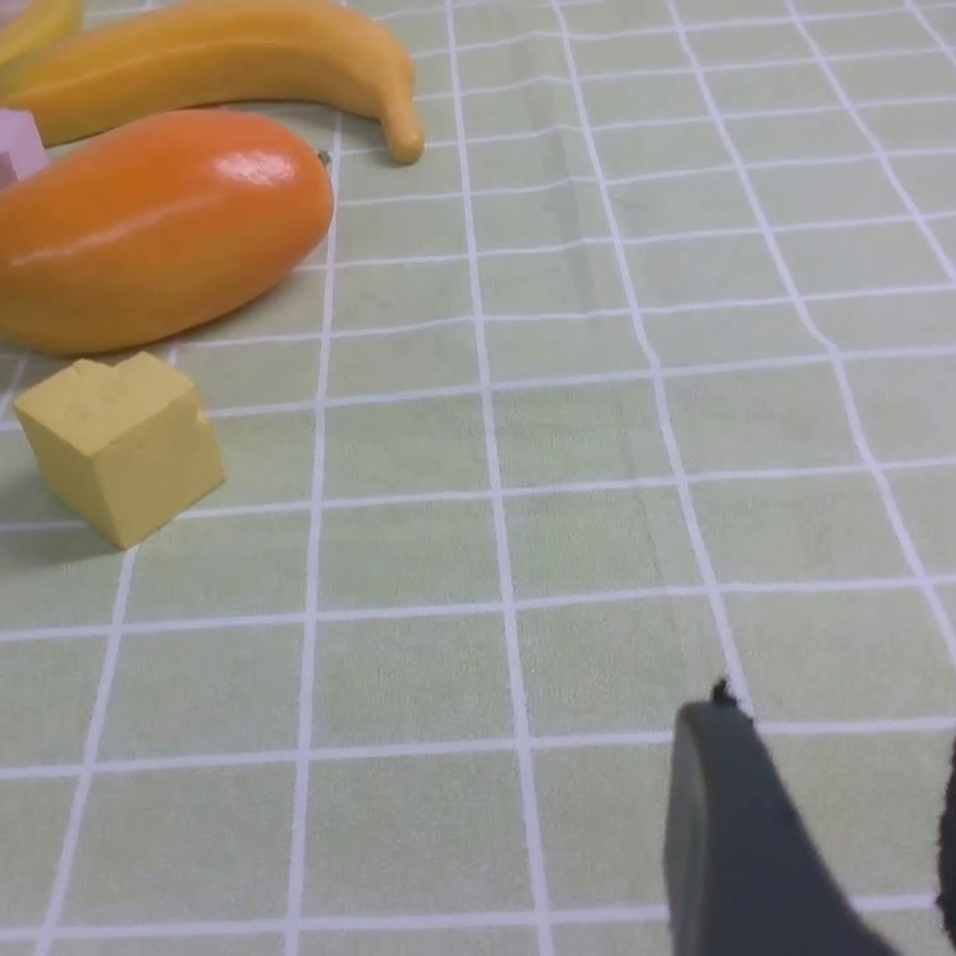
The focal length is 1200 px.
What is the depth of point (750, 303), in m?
0.371
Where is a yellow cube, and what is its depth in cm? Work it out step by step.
Pixel: (121, 440)
Edges: (79, 362), (169, 519)
Span in pixels = √((169 - 79)² + (519 - 362)²) = 181 px
Actual span ≈ 4.9 cm
Depth = focal length × actual span / span in pixels = 1200 × 4.9 / 181 = 32.5 cm
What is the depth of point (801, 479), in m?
0.315
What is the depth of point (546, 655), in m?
0.282
